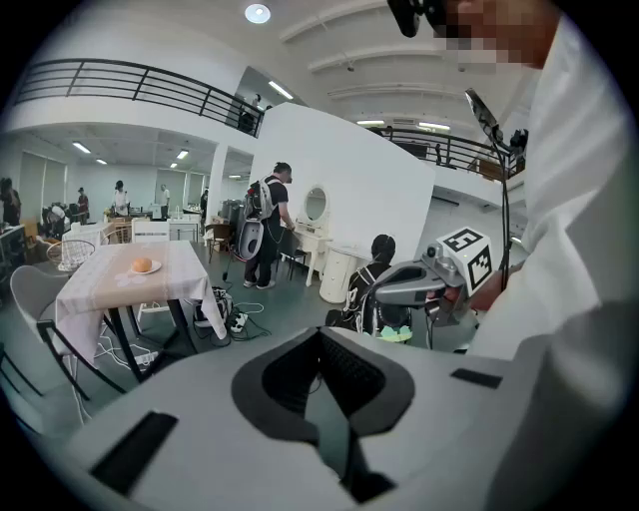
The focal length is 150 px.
Does the point at (455, 267) fall at a range of less than 0.41 feet from the camera? -> no
How far away from the viewer does the point at (433, 147) sit, in feet? -> approximately 8.9 feet
Looking at this photo, is the point at (440, 141) or the point at (383, 155) farther from where the picture was taken? -> the point at (440, 141)
Tell me if the point at (267, 147) is beyond 20 feet from the camera. -> no
What's the depth of the point at (387, 201) in this frame, in feet? -> approximately 6.6 feet
What is the depth value of the point at (311, 234), in feet? -> approximately 8.0 feet
